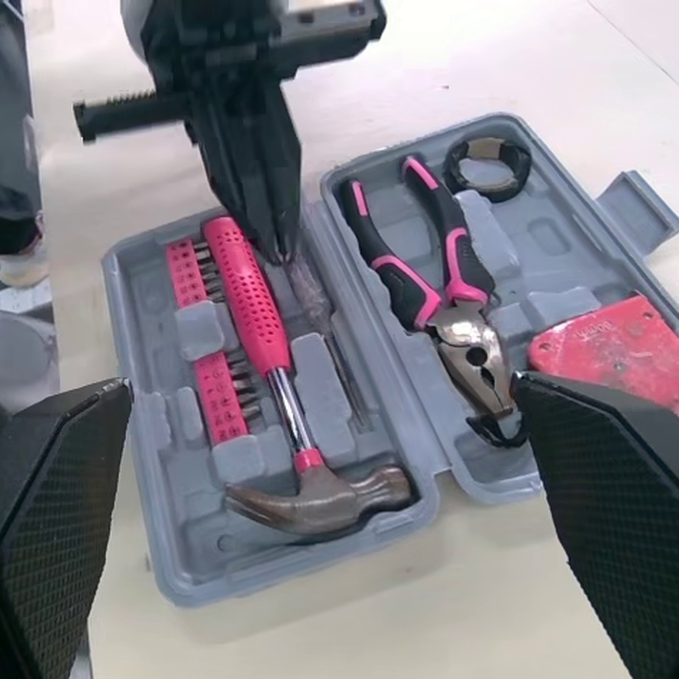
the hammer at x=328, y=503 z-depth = 0.224m.
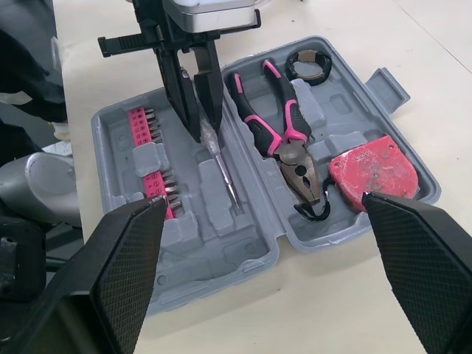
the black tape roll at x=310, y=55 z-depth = 0.287m.
